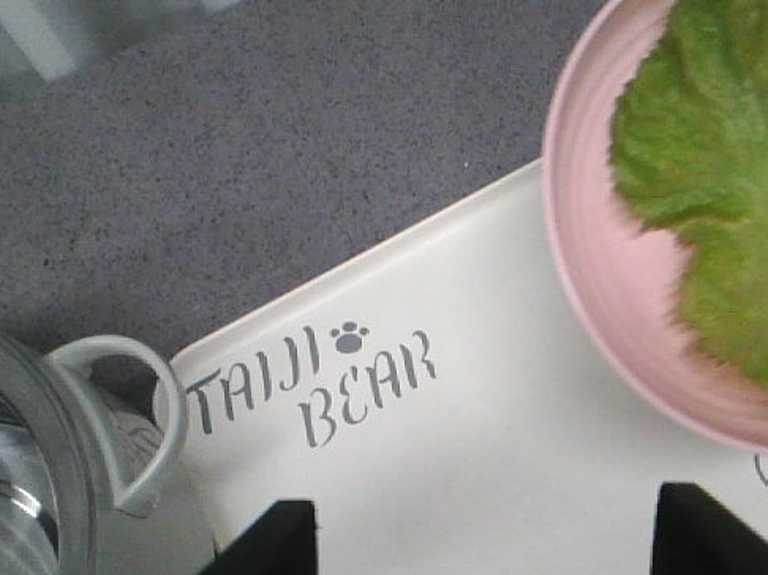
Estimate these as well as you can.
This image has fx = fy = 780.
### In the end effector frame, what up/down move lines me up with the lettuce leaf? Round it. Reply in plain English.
The lettuce leaf is 4 centimeters up.

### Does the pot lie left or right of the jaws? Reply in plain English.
For the pot, it's left.

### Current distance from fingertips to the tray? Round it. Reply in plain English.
Something like 29 centimeters.

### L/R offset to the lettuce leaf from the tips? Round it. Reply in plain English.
12 centimeters to the right.

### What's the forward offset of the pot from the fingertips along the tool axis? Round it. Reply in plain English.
The pot: 13 centimeters.

